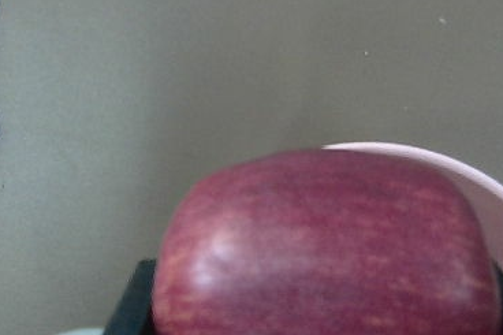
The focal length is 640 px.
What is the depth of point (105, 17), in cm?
22.5
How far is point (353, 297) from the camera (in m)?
0.12
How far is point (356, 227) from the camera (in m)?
0.12
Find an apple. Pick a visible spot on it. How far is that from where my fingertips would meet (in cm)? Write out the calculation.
Where the fingertips would meet: pixel (312, 292), depth: about 15.9 cm
Apple: pixel (327, 309), depth: about 11.4 cm
Ahead = object depth - fingertip depth = 11.4 - 15.9 = -4.5 cm
Right of the fingertips: about -0.1 cm
Down from the fingertips: about -0.8 cm
Total distance = sqrt(ahead^2 + right^2 + down^2) = sqrt((-4.5)^2 + (-0.1)^2 + (-0.8)^2) = 4.6 cm
